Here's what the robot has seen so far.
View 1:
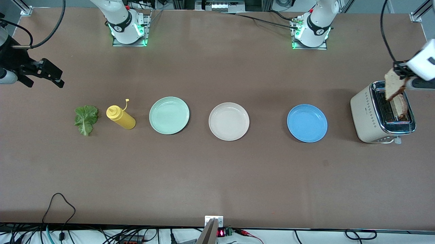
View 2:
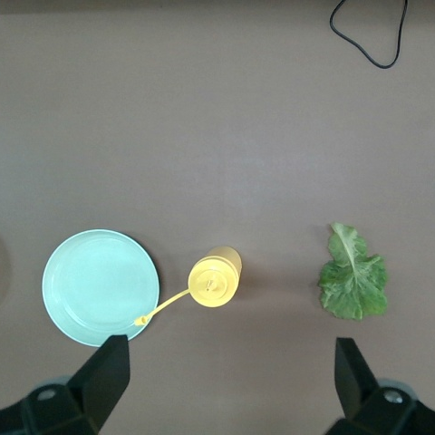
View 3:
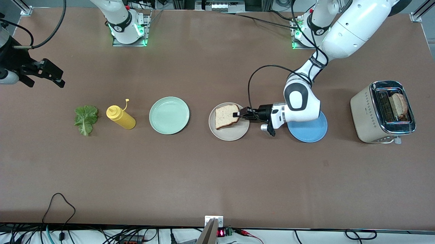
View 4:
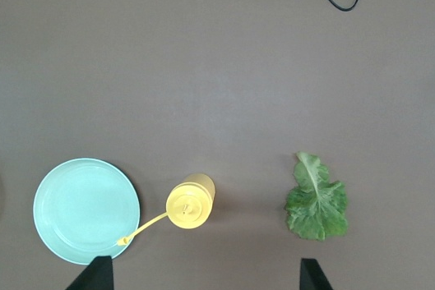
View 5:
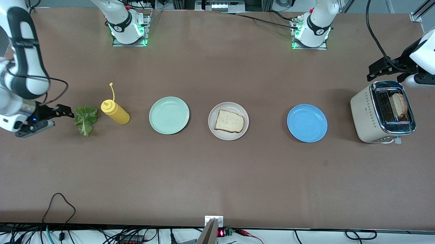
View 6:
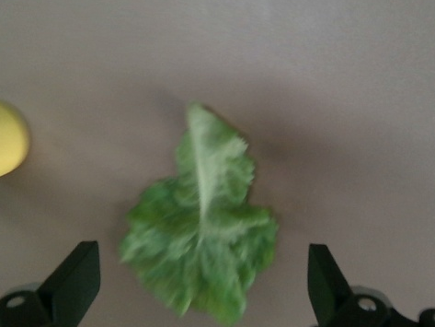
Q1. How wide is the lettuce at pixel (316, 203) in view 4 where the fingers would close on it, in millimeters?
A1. 111 millimetres

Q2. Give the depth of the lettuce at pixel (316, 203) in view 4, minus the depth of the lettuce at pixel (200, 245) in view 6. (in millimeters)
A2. 318 millimetres

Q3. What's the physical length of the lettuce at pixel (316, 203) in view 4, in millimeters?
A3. 156 millimetres

